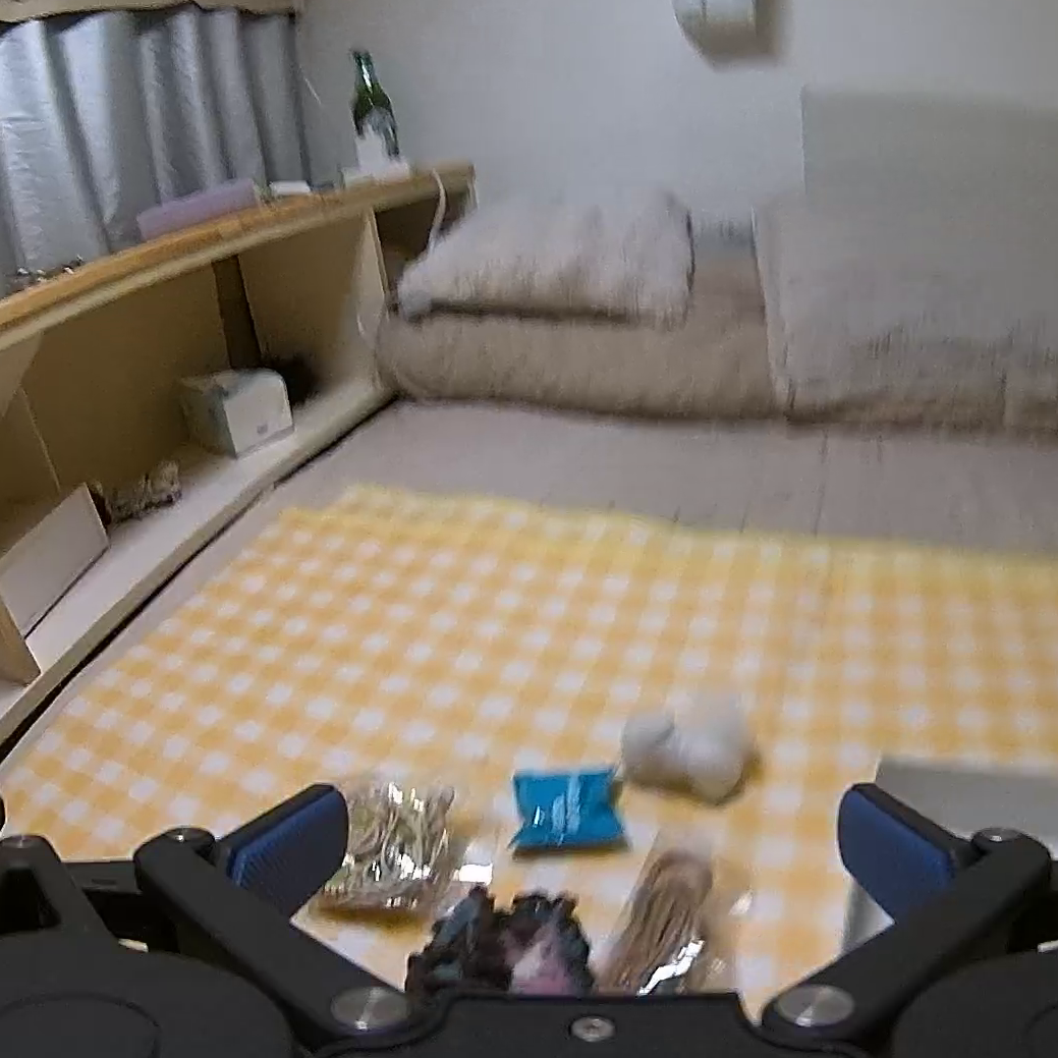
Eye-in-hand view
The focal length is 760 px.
Would the white bone-shaped soft toy appear on the left or right if this photo were shown mirrored?
=> left
If a report wrongly lists one of the white box located at (234, 411) or the blue packet located at (568, 808) as the smaller, which one does it list?
=> the white box
If a hook dragged the white box located at (234, 411) horizontally until it lined up with the picture's centre, would it move right or left?
=> right
